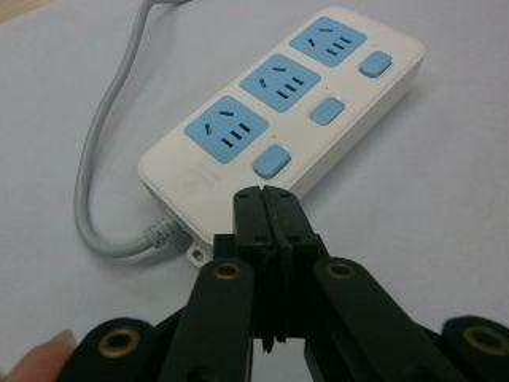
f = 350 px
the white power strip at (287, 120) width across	75 millimeters.
